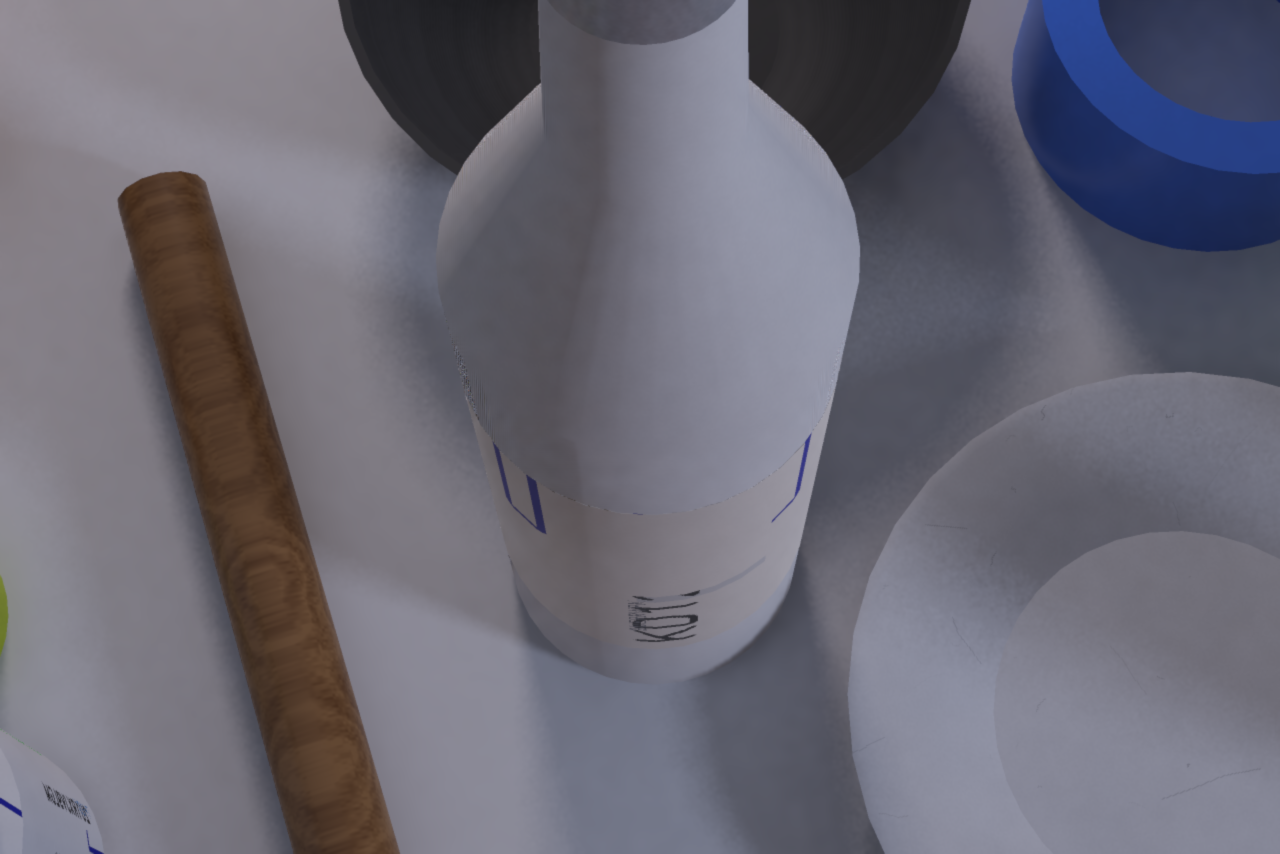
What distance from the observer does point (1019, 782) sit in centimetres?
51.0

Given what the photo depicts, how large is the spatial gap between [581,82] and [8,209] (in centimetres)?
33.9

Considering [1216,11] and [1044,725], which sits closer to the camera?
[1044,725]

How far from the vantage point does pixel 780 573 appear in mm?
478

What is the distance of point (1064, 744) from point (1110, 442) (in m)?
0.080

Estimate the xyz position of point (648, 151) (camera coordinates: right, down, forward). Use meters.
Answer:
(0.001, -0.040, 0.291)

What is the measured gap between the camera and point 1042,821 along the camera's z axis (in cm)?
50.6

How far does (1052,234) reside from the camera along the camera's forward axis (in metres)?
0.565

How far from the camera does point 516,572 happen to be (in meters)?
0.498

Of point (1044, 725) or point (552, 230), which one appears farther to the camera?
point (1044, 725)

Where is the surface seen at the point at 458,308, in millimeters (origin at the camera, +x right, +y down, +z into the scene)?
(-32, -21, 351)

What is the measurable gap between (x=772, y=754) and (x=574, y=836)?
0.055 meters

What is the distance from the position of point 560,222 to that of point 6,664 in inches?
10.92

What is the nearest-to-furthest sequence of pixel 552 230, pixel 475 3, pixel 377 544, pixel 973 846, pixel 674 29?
pixel 674 29, pixel 552 230, pixel 973 846, pixel 377 544, pixel 475 3

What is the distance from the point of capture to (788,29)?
583 mm

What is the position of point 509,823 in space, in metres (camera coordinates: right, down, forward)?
(-0.033, 0.101, 0.512)

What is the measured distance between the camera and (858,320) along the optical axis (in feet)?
1.827

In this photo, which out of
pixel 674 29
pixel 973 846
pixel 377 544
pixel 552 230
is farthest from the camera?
pixel 377 544

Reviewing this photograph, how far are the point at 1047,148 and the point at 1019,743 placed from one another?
16.7 centimetres

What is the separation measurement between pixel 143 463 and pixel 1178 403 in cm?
27.7

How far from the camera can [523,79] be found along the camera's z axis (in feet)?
1.896

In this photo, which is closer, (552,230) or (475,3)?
(552,230)

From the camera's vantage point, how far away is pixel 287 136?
1.896 feet
